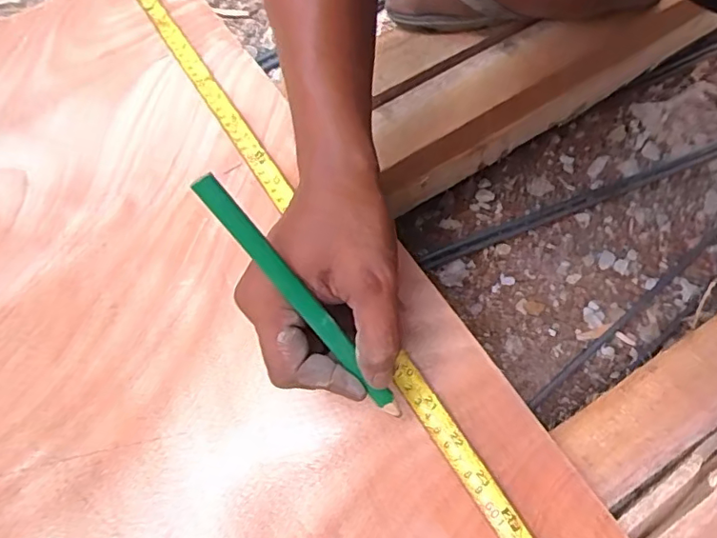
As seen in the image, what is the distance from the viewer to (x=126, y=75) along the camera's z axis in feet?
1.61

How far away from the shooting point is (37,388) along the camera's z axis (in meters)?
0.37

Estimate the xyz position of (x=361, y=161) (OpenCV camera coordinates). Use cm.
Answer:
(0.2, -5.8, 29.8)

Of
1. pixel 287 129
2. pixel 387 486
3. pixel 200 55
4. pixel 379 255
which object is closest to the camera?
pixel 379 255

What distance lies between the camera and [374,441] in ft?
1.06

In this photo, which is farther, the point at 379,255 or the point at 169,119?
the point at 169,119

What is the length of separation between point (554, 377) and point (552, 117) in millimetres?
236

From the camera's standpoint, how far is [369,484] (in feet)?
1.02

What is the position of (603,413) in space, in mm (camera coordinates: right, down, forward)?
(150, 89, 324)

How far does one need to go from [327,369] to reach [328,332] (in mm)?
19

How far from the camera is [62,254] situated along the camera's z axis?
41.3 cm

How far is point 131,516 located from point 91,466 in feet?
0.13

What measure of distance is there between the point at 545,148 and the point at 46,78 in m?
0.45

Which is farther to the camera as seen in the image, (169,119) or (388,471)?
(169,119)

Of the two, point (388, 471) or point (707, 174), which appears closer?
point (388, 471)

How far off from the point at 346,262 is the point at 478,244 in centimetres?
25.4

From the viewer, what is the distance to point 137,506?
1.065 ft

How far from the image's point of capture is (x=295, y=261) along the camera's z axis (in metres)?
0.28

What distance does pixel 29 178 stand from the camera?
446 millimetres

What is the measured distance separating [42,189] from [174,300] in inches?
5.90

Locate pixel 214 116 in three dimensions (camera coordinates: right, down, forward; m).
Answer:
(-0.113, -0.122, 0.456)

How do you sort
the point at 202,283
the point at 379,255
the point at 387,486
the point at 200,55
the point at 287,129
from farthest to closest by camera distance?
the point at 200,55 → the point at 287,129 → the point at 202,283 → the point at 387,486 → the point at 379,255

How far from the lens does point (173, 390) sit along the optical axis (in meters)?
0.35
